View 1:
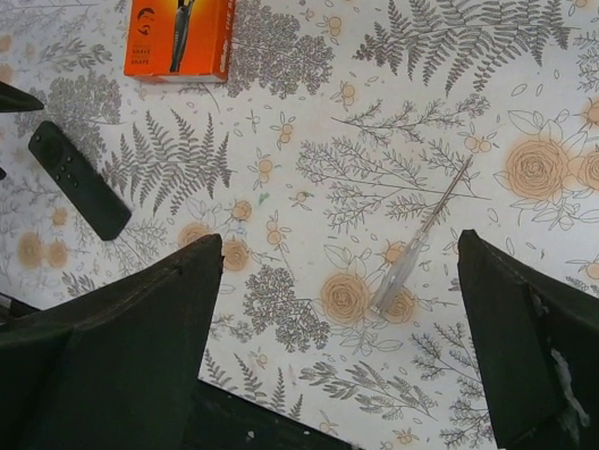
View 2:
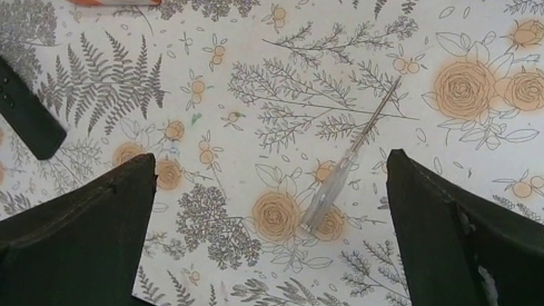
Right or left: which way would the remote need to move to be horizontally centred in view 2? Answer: right
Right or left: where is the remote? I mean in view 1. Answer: left
